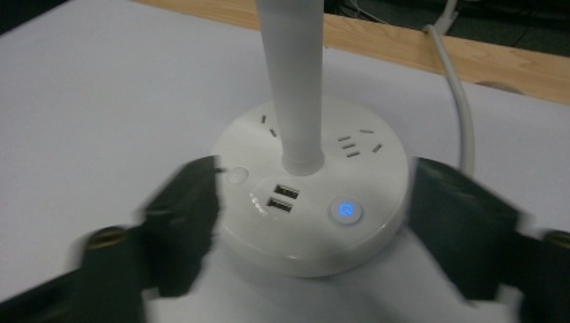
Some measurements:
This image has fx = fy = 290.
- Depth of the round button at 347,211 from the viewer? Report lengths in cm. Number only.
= 14.3
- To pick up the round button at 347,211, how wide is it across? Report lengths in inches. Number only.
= 0.6
